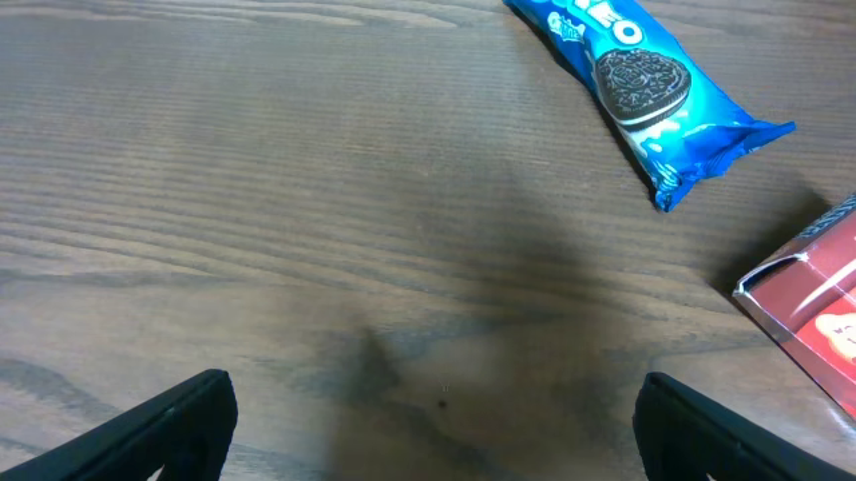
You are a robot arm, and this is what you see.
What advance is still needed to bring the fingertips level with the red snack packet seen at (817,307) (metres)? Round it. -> 0.05
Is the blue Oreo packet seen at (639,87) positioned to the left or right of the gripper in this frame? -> right
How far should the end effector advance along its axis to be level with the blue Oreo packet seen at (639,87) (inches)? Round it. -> 5
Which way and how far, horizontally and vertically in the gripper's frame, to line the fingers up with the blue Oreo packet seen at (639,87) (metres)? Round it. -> 0.09 right, 0.05 up
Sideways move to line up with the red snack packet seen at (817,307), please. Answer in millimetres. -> 128 right
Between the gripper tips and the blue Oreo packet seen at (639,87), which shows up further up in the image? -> the blue Oreo packet seen at (639,87)
